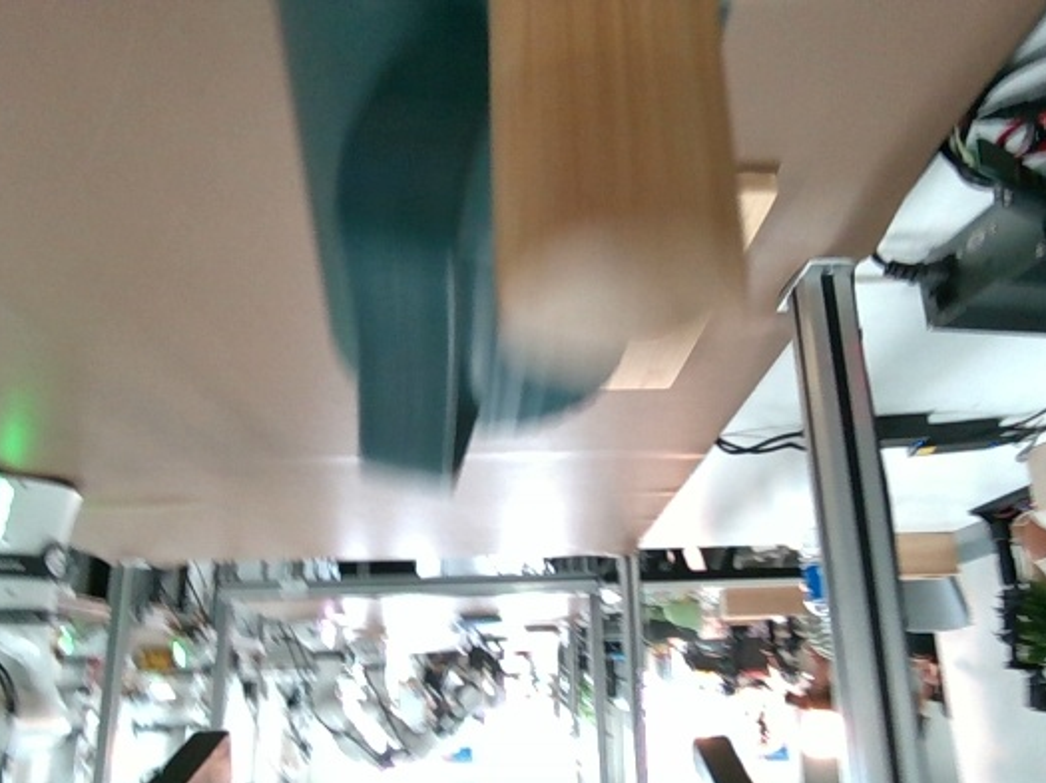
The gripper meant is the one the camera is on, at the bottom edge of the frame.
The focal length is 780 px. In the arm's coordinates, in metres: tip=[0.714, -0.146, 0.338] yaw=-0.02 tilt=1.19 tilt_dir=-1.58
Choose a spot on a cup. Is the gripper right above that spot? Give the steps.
Cup: pixel (393, 240)
Spot straight below the gripper: (448, 279)
Gap right in the picture ≈ -0.014 m
Gap up in the picture ≈ 0.003 m
Picture right, in the arm's axes = (cos(yaw), sin(yaw)) = (cos(-0.02), sin(-0.02)) = (1.000, -0.020)
Picture up, in the arm's axes = (-sin(yaw), cos(yaw)) = (0.020, 1.000)
Move = gap right × picture right + gap up × picture up = -0.014 × (1.000, -0.020) + 0.003 × (0.020, 1.000) = (-0.014, 0.003) m
Goal = tip + move = (0.714, -0.146) + (-0.014, 0.003) = (0.700, -0.143) m
Length of the move = √((-0.014)² + 0.003²) = 0.014 m
Lined up (within 0.02 m)? 0.014 < 0.02, so yes
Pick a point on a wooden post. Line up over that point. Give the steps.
Wooden post: pixel (614, 180)
Spot straight below the gripper: (448, 279)
Gap right in the picture ≈ 0.028 m
Gap up in the picture ≈ 0.090 m
Picture right, in the arm's axes = (cos(yaw), sin(yaw)) = (cos(-0.02), sin(-0.02)) = (1.000, -0.020)
Picture up, in the arm's axes = (-sin(yaw), cos(yaw)) = (0.020, 1.000)
Move = gap right × picture right + gap up × picture up = 0.028 × (1.000, -0.020) + 0.090 × (0.020, 1.000) = (0.030, 0.089) m
Goal = tip + move = (0.714, -0.146) + (0.030, 0.089) = (0.744, -0.057) m
Length of the move = √(0.030² + 0.089²) = 0.094 m
Lined up before moving (within 0.02 m)? 0.094 ≥ 0.02, so no
